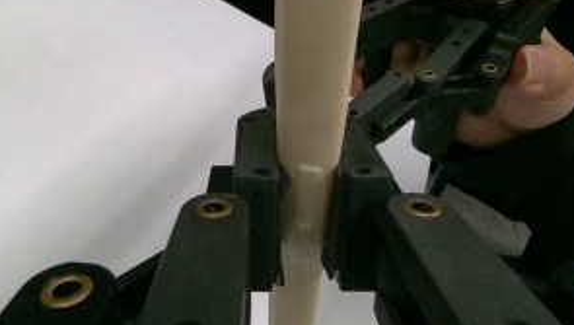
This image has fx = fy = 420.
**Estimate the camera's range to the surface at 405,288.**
Close to 75 mm.

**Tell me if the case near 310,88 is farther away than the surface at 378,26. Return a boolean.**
False

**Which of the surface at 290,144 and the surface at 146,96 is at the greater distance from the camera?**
The surface at 146,96 lies farther out.

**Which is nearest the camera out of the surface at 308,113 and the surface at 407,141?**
The surface at 308,113.

